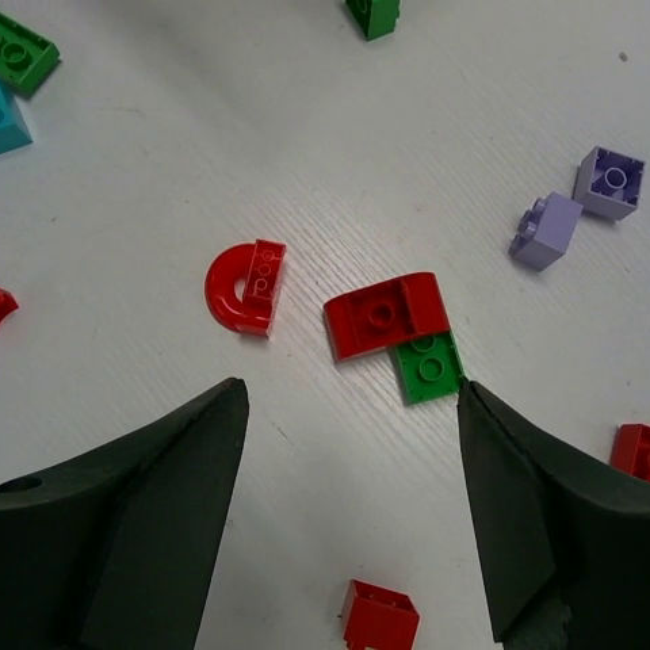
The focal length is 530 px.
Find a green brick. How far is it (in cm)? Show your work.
Position in the image: (429, 364)
Edges: (401, 375), (459, 360)
Apparent span = √((459 − 401)² + (375 − 360)²) = 60 px
Physical span ≈ 3.2 cm
Distance from the camera = focal length × physical span ÷ apparent span = 530 × 3.2 ÷ 60 = 28.3 cm
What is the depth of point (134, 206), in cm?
29.6
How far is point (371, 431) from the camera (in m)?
0.287
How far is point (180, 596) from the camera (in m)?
0.101
